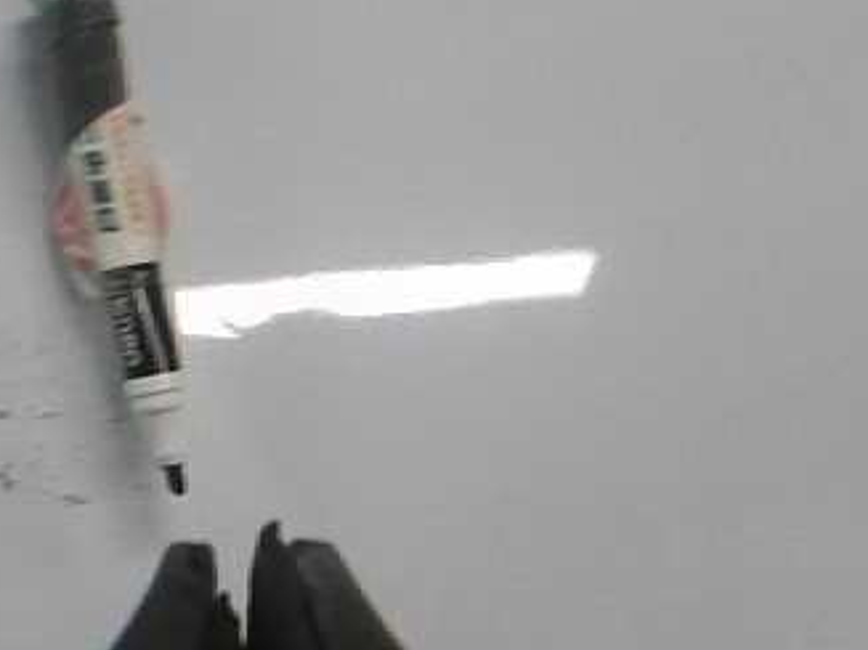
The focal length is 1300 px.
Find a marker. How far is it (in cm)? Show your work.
Pixel: (110, 218)
Endpoints: (54, 225), (168, 213)
Span in pixels = √((168 − 54)² + (225 − 213)²) = 115 px
Physical span ≈ 2.9 cm
Distance = focal length × physical span ÷ span in pixels = 1300 × 2.9 ÷ 115 = 32.8 cm
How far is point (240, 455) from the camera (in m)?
0.34
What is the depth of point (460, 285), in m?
0.35
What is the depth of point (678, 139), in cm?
36.0
